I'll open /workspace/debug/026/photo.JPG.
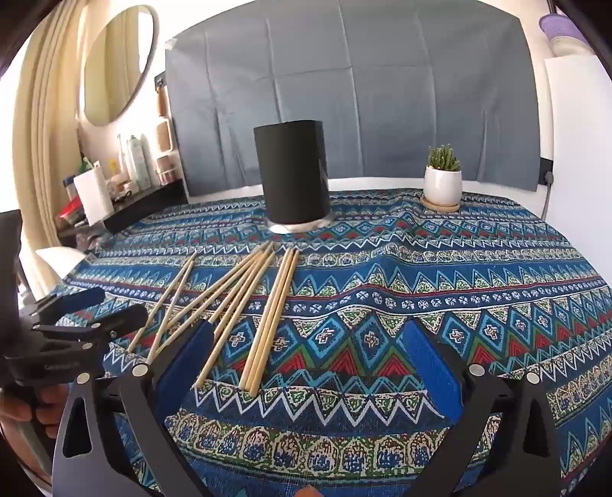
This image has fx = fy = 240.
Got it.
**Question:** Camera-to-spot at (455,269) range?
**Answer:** ~22 centimetres

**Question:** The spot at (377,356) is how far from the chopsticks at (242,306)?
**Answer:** ~13 centimetres

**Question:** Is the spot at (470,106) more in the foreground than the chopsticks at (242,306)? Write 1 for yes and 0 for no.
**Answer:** 0

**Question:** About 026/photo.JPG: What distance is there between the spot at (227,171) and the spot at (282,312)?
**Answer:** ~59 centimetres

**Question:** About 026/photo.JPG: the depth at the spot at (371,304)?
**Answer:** ~19 centimetres

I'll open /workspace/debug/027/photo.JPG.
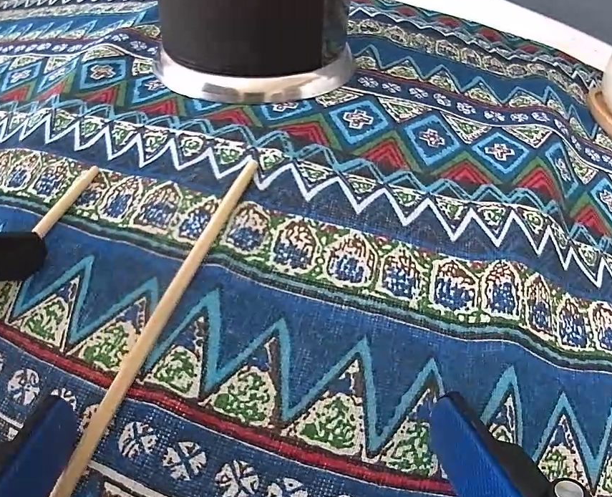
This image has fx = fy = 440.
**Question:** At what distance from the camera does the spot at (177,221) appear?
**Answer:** ~15 centimetres

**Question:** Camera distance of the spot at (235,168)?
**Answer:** ~17 centimetres

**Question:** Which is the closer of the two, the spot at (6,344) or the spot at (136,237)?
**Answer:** the spot at (6,344)

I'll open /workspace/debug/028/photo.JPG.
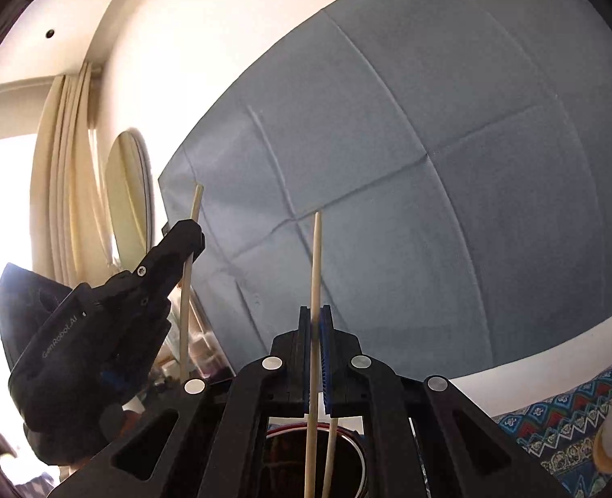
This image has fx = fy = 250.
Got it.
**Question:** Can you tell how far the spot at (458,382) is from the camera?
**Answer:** ~28 centimetres

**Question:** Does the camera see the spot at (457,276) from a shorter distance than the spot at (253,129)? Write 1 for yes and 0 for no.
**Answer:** 1

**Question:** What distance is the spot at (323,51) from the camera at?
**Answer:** ~28 centimetres

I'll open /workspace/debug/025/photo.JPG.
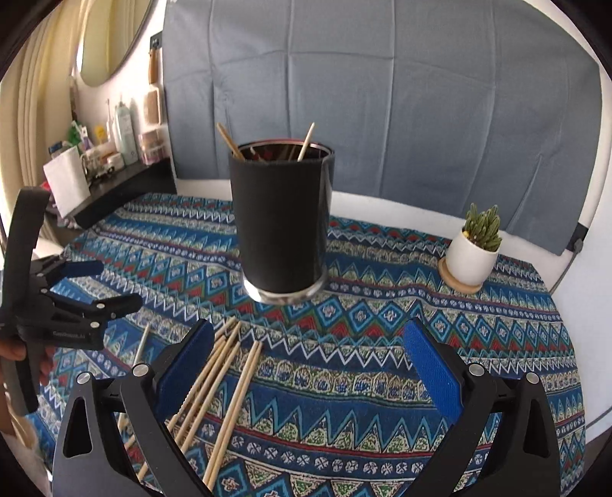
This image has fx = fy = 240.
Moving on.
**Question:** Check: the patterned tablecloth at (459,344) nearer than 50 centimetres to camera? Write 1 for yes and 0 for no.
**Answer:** 1

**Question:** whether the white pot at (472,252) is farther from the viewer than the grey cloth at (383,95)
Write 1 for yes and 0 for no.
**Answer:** 0

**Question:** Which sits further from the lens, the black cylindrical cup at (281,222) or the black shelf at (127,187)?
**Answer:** the black shelf

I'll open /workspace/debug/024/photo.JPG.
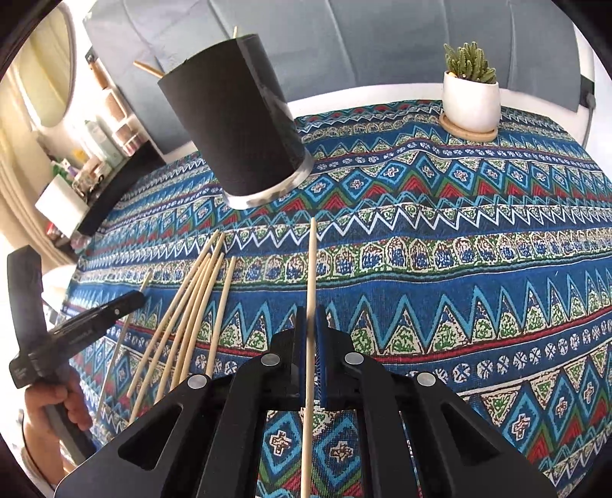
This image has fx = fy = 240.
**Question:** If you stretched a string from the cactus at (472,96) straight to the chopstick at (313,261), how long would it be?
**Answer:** ~25 centimetres

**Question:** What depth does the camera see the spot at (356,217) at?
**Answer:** ~18 centimetres

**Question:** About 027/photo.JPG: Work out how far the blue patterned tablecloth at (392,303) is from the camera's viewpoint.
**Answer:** ~14 centimetres

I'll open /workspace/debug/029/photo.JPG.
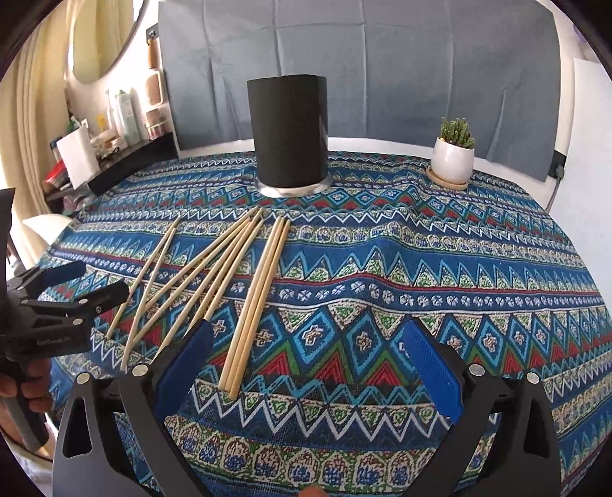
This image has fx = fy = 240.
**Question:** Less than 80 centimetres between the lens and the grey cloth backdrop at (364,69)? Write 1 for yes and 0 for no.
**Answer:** 1

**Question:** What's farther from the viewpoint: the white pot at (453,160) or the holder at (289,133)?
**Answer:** the white pot

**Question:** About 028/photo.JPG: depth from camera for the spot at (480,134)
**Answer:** ~21 centimetres

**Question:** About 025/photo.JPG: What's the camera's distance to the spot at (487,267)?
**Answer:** ~25 centimetres

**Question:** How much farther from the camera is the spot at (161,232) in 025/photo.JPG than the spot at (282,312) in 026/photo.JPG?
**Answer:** 18 centimetres

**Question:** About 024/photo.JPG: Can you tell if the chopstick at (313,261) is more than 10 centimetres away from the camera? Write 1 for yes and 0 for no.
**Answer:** 1

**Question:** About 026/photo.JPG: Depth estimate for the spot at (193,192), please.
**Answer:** ~73 centimetres

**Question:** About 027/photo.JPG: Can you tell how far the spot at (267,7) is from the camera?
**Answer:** ~18 centimetres

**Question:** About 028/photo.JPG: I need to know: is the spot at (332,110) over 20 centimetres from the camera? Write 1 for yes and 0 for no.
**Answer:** 1

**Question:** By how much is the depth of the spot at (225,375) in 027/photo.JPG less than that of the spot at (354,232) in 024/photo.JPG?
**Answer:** 6 centimetres

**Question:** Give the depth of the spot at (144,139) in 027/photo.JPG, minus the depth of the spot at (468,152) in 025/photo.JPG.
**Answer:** -17 centimetres

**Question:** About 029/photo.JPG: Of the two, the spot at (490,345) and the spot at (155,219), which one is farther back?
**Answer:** the spot at (155,219)

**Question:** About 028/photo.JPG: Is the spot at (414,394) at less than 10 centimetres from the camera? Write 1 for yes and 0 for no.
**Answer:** 1

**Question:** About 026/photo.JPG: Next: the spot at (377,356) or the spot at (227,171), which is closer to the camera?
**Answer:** the spot at (377,356)

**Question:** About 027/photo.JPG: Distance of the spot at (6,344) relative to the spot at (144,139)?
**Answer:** ~11 centimetres

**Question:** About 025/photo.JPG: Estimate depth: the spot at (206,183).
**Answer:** ~59 centimetres

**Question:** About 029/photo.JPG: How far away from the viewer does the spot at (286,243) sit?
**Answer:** ~24 centimetres

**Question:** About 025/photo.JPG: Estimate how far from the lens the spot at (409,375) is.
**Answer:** ~20 centimetres

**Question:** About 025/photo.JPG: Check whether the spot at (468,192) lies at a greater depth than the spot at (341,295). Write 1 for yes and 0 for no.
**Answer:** 1

